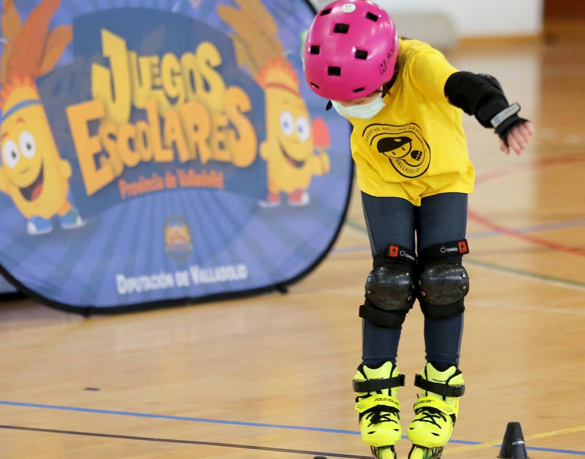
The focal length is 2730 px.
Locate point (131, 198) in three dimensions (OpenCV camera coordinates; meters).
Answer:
(-0.64, -0.12, 10.81)

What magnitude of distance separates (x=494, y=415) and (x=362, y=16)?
156 cm

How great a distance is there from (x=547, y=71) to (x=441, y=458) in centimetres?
2310

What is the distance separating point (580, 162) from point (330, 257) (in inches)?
211

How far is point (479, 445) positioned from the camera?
7097 millimetres

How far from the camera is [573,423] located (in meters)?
7.49

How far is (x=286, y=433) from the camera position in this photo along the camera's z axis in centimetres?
739

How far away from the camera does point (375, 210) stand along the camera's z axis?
6.81m

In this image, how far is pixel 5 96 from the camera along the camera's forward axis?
1031 centimetres

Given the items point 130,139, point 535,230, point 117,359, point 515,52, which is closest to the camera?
point 117,359

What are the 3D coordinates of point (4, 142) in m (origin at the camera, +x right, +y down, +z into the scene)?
(-1.09, -0.33, 10.29)

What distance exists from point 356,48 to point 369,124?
1.30 feet

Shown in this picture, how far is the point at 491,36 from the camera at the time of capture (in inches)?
1456

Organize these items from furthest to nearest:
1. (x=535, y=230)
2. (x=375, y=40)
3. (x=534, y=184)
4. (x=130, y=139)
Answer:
(x=534, y=184), (x=535, y=230), (x=130, y=139), (x=375, y=40)

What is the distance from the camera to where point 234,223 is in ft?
36.8

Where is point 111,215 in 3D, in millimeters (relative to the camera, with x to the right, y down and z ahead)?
(-711, -53, 10698)

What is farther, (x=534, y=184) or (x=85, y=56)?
(x=534, y=184)

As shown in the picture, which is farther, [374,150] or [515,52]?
[515,52]

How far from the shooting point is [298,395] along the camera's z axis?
818cm

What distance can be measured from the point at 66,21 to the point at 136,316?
1.18 m

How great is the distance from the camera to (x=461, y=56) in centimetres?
3298

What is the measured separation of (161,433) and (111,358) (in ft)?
5.97

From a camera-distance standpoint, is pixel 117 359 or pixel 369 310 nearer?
pixel 369 310
